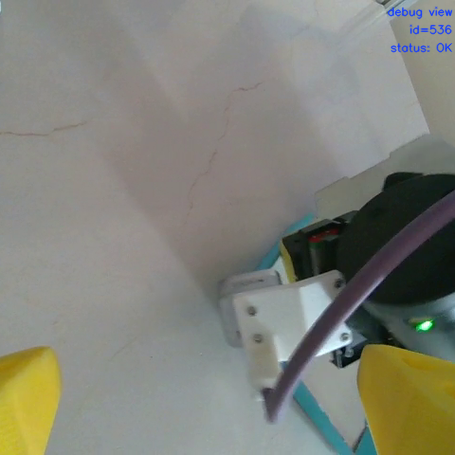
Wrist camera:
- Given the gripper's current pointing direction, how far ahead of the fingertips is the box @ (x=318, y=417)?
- about 15.8 centimeters
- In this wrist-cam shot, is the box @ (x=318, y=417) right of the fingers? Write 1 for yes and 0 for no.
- 1
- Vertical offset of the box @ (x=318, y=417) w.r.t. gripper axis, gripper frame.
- down 22.8 centimeters
